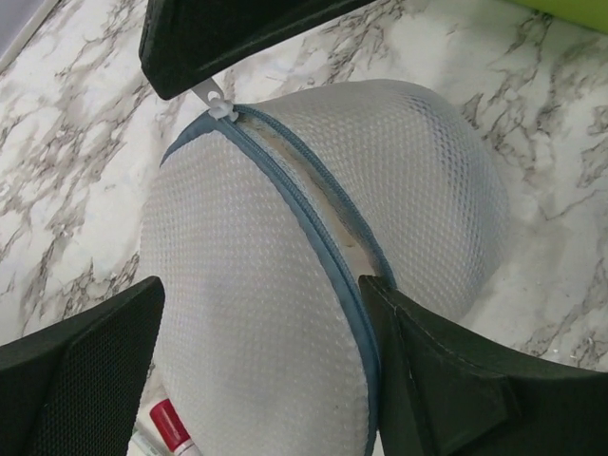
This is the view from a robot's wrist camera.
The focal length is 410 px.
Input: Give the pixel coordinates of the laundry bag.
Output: 253,313
